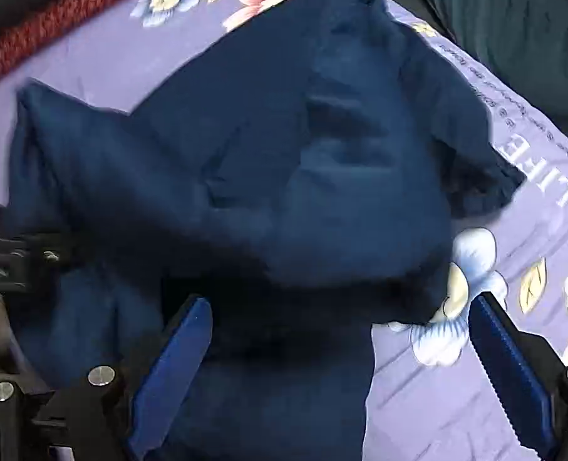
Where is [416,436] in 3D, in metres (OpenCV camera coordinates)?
(0.101, 0.172, 0.269)

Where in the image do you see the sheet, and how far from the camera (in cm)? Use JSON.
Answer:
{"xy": [456, 438], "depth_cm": 26.5}

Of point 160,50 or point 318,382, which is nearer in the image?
point 318,382

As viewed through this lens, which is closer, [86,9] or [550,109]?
[86,9]

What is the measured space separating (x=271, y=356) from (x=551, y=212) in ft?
1.002

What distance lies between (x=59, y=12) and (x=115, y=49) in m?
0.189

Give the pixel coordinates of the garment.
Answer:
(247,175)

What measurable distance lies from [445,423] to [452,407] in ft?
0.048

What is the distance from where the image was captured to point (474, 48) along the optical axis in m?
1.087

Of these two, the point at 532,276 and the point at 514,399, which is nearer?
the point at 514,399

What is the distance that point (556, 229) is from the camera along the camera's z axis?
0.316 m

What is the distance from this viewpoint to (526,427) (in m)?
0.062

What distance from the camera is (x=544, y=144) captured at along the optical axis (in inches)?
14.07

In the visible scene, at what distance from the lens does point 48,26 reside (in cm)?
52.9

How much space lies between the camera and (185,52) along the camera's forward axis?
0.473 metres

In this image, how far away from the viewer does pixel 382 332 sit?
0.306 metres

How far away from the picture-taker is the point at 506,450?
254 mm

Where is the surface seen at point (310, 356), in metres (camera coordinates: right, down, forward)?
(0.018, 0.096, 0.281)

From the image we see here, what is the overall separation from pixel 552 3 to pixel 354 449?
96.5 cm
